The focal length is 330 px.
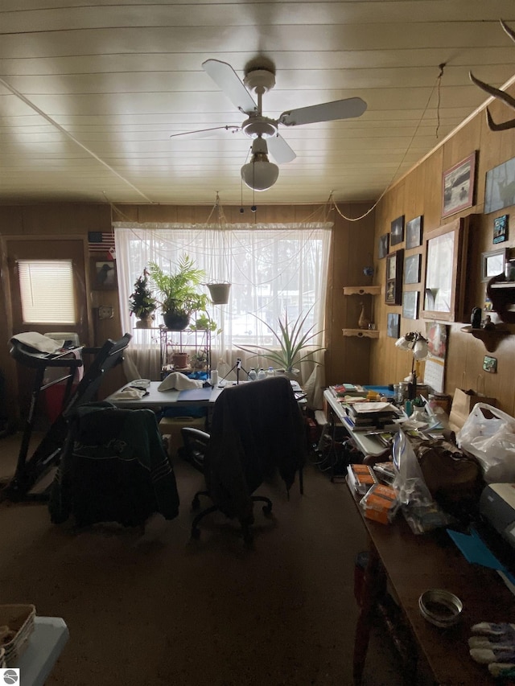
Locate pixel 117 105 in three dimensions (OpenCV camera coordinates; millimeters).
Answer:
(-738, -1256, 1747)

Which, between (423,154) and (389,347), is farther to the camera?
(389,347)

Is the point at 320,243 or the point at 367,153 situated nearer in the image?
the point at 367,153

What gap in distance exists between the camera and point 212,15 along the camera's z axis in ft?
3.86

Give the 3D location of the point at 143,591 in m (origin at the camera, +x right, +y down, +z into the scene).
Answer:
(-0.58, 1.26, 1.68)

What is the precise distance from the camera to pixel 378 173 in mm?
2693

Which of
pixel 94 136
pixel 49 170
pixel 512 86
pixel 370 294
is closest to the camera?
pixel 512 86

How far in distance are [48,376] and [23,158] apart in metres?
2.11

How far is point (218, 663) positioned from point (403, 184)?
10.6 ft

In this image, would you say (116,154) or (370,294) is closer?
(116,154)

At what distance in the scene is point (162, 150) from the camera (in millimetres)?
2303

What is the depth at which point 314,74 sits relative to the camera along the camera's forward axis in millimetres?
1493

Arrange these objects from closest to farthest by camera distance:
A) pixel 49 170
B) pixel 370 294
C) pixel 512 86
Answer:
pixel 512 86
pixel 49 170
pixel 370 294

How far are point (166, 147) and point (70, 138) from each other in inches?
23.5

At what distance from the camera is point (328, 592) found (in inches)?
65.8

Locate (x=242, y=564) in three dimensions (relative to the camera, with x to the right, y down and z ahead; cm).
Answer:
(-8, 124, 185)

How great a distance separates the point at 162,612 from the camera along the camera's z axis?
1.56 meters

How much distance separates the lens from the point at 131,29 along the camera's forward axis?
1244mm

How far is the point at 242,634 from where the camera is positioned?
4.80ft

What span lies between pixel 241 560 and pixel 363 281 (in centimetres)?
279

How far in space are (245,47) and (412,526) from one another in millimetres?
1902

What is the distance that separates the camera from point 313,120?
1429mm

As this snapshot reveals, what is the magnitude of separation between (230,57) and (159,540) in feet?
8.34
